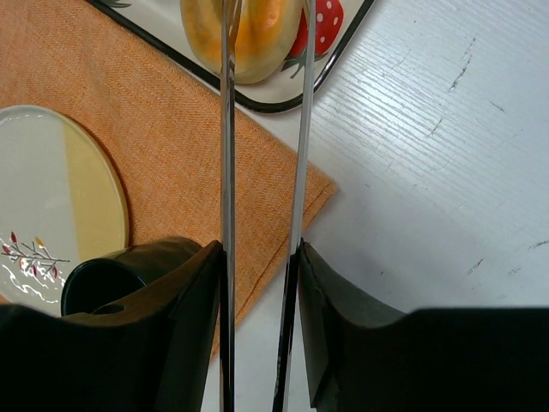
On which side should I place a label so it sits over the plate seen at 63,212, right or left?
Left
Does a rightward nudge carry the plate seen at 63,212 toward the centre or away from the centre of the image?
Toward the centre
